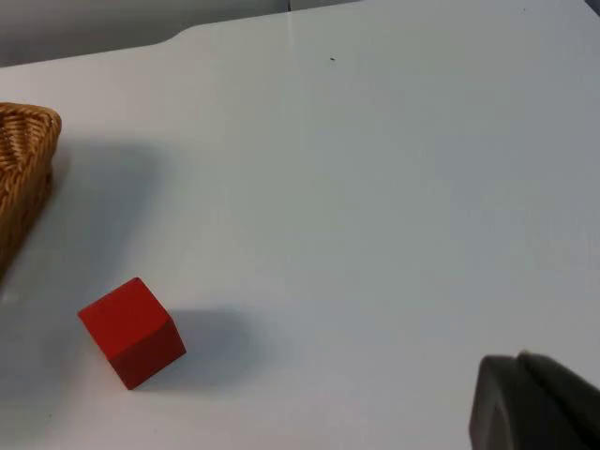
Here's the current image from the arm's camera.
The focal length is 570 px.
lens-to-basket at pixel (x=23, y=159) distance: 54 cm
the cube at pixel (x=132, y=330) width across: 5 cm
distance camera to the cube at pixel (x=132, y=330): 39 cm
